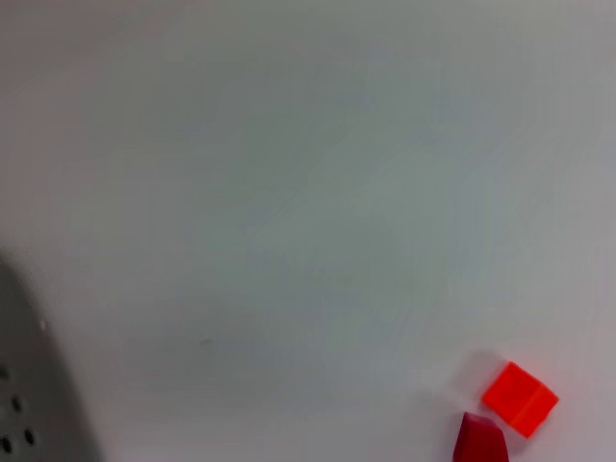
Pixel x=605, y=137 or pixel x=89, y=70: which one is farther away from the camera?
Pixel x=89, y=70
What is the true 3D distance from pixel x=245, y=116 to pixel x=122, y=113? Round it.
5cm
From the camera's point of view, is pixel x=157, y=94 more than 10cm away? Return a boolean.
True
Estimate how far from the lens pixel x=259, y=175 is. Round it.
21cm
